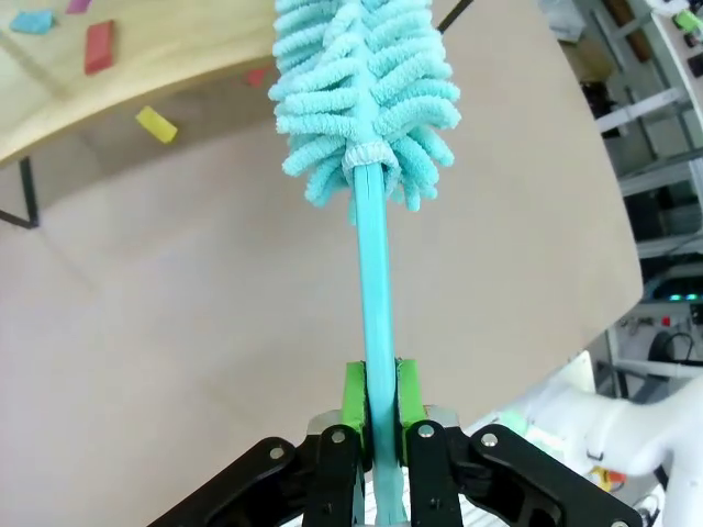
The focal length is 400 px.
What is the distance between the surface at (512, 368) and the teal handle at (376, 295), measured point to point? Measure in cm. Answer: approx 42.2 cm
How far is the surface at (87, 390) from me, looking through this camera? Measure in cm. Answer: Somewhere near 32.9 cm.
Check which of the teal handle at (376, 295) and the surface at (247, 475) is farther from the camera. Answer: The teal handle at (376, 295) lies farther out.
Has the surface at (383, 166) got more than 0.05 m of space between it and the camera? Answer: Yes.
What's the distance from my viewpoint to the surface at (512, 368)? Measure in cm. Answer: About 47.9 cm.
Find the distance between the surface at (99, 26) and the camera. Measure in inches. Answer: I'd estimate 8.1 in.
